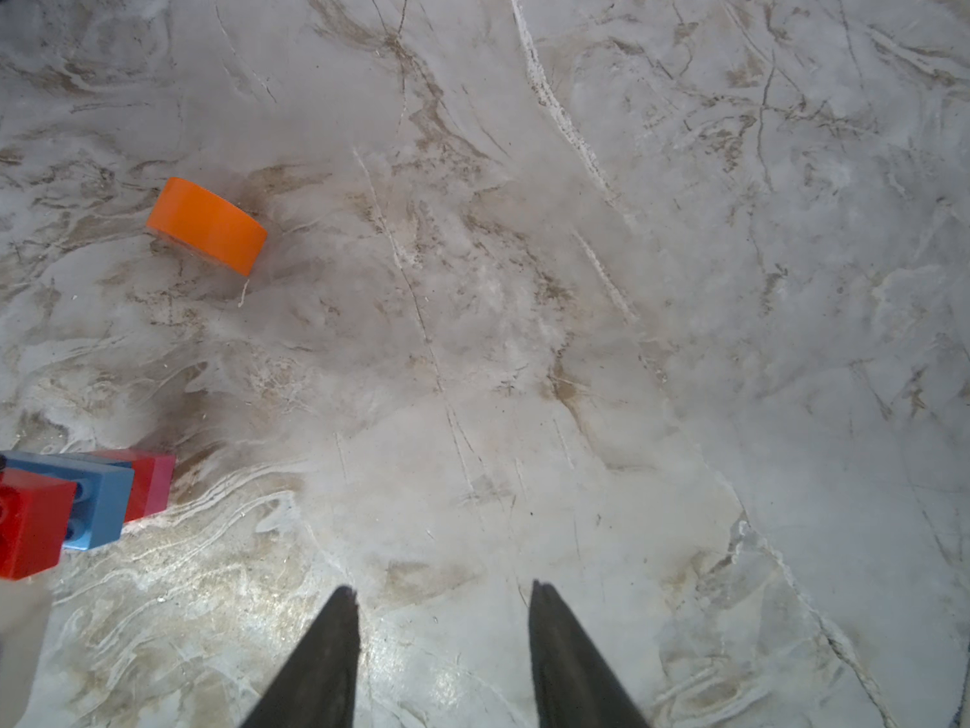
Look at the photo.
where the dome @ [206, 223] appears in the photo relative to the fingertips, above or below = above
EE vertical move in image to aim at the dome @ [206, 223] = up
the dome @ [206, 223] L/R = left
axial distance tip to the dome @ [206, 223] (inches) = 7.8
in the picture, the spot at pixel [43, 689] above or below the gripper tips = below
